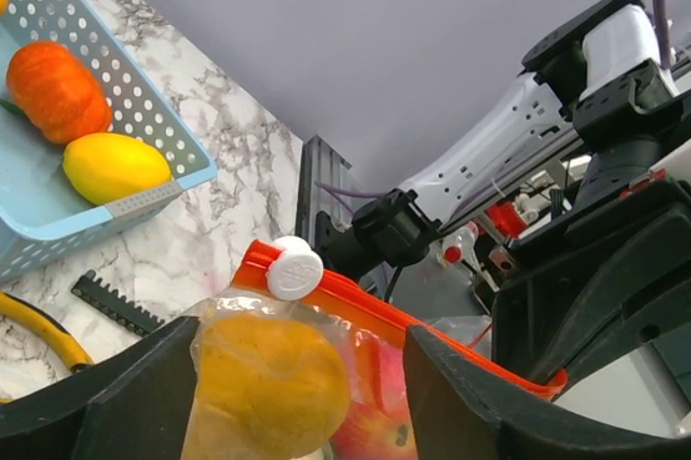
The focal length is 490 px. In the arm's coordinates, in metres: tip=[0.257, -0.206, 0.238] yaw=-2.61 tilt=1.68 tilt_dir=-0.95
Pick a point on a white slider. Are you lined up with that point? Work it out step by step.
White slider: at (299, 269)
Where the gripper would land, going straight down: (252, 370)
Offset right in the image ≈ -0.003 m
Offset up in the image ≈ 0.024 m
Image right, in the arm's axes = (cos(yaw), sin(yaw)) = (cos(-2.61), sin(-2.61)) = (-0.862, -0.507)
Image up, in the arm's axes = (-sin(yaw), cos(yaw)) = (0.507, -0.862)
Move = offset right · image right + offset up · image up = -0.003 · (-0.862, -0.507) + 0.024 · (0.507, -0.862) = (0.015, -0.019) m
Target = tip + move = (0.257, -0.206) + (0.015, -0.019) = (0.272, -0.225) m
Length of the move = √(0.015² + (-0.019)²) = 0.024 m
Lined up (within 0.02 m)? 0.024 ≥ 0.02, so no
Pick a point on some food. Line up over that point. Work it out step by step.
Food: at (109, 166)
Where the gripper would land, going straight down: (252, 370)
Offset right in the image ≈ -0.063 m
Offset up in the image ≈ 0.242 m
Image right, in the arm's axes = (cos(yaw), sin(yaw)) = (cos(-2.61), sin(-2.61)) = (-0.862, -0.507)
Image up, in the arm's axes = (-sin(yaw), cos(yaw)) = (0.507, -0.862)
Move = offset right · image right + offset up · image up = -0.063 · (-0.862, -0.507) + 0.242 · (0.507, -0.862) = (0.177, -0.177) m
Target = tip + move = (0.257, -0.206) + (0.177, -0.177) = (0.434, -0.383) m
Length of the move = √(0.177² + (-0.177)²) = 0.250 m
Lined up before moving (within 0.02 m)? 0.250 ≥ 0.02, so no
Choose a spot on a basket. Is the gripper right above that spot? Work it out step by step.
Basket: at (0, 213)
Where the gripper would land, going straight down: (252, 370)
Offset right in the image ≈ -0.097 m
Offset up in the image ≈ 0.114 m
Image right, in the arm's axes = (cos(yaw), sin(yaw)) = (cos(-2.61), sin(-2.61)) = (-0.862, -0.507)
Image up, in the arm's axes = (-sin(yaw), cos(yaw)) = (0.507, -0.862)
Move = offset right · image right + offset up · image up = -0.097 · (-0.862, -0.507) + 0.114 · (0.507, -0.862) = (0.141, -0.049) m
Target = tip + move = (0.257, -0.206) + (0.141, -0.049) = (0.398, -0.255) m
Length of the move = √(0.141² + (-0.049)²) = 0.149 m
Lined up (within 0.02 m)? 0.149 ≥ 0.02, so no
